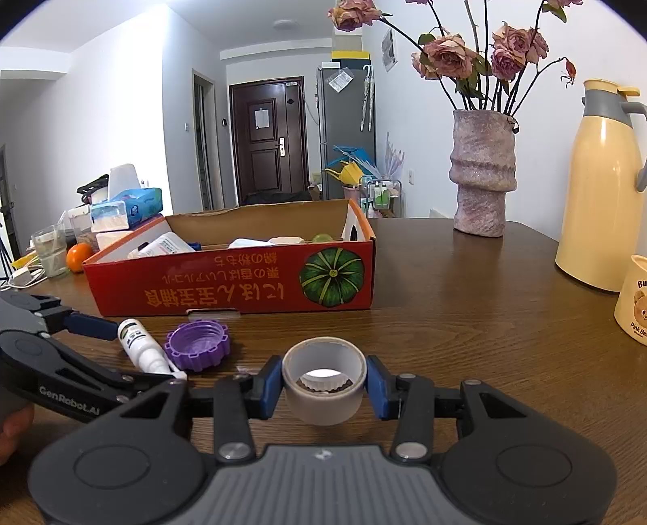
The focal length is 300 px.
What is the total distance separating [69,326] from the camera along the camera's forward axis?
18.5cm

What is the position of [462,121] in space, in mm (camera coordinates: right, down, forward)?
(251, -310, 441)

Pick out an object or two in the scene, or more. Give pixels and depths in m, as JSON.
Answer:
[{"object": "brown wooden table", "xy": [465, 323], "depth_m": 0.263}, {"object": "pink stone vase", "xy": [483, 173], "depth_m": 0.451}]

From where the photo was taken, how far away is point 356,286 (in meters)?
0.282

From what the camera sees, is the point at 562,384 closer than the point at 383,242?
Yes

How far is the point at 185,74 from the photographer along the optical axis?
7.911ft

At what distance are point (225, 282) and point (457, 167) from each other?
46.5 cm

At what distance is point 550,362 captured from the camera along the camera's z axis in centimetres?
19.8

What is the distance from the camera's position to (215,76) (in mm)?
3285

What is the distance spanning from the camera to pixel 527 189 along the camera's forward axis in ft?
2.141

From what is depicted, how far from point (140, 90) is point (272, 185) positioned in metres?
2.763

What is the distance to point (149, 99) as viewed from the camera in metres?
2.020

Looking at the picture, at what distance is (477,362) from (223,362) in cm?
20.3

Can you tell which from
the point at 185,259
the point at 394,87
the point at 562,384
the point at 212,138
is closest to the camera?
the point at 562,384

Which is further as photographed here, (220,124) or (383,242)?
(220,124)

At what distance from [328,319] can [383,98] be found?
2.632m

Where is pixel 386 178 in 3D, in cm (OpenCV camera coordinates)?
(50.6, -92.2, 229.5)

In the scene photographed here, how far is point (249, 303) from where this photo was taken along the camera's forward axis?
289 mm
